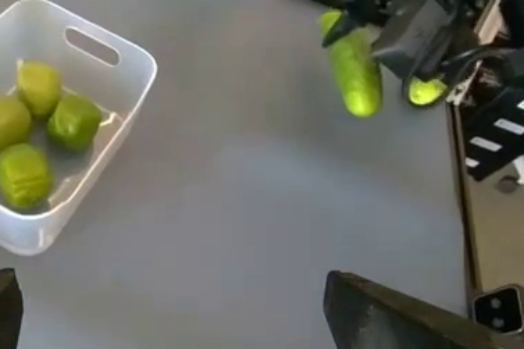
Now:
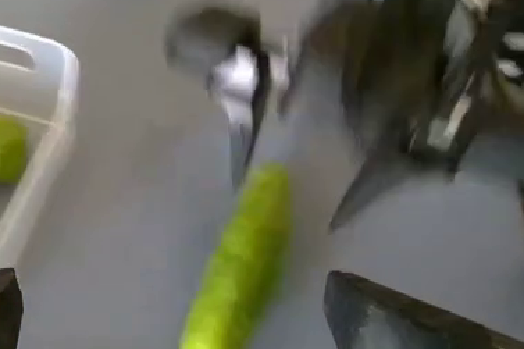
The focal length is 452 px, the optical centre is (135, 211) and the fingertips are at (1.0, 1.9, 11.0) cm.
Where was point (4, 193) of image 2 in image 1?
[71, 158]
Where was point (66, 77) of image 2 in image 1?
[142, 77]
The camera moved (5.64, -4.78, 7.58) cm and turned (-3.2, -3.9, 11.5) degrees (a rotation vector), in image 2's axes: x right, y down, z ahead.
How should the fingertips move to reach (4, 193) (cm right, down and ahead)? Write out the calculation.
Match in image 1: (71, 158)
Lens distortion: small
Corrected for the turn = (71, 158) rotated by (3.2, 3.9, -11.5) degrees = (90, 144)
Parallax in x = 90 - 4 = 86 px
Pixels from centre = 90 - 135 = -45 px
Depth = (focal length * move right - pixels from centre * move ahead) / parallax = (452 * 5.64 - (-45) * 7.58) / 86 = (2549.28 - (-341.1)) / 86 = 2890.38 / 86 = 33.6 cm
Right of the camera = (x - centre x) * depth / focal length = (4 - 135) * 33.6 / 452 = -9.7 cm
Down from the camera = (y - centre y) * depth / focal length = (193 - 211) * 33.6 / 452 = -1.3 cm
Offset = (right, down, depth) - fingertips = (-9.7, -1.3, 33.6) - (1.0, 1.9, 11.0) = (-10.7, -3.2, 22.6) cm
Is that point where the fingertips would close? no
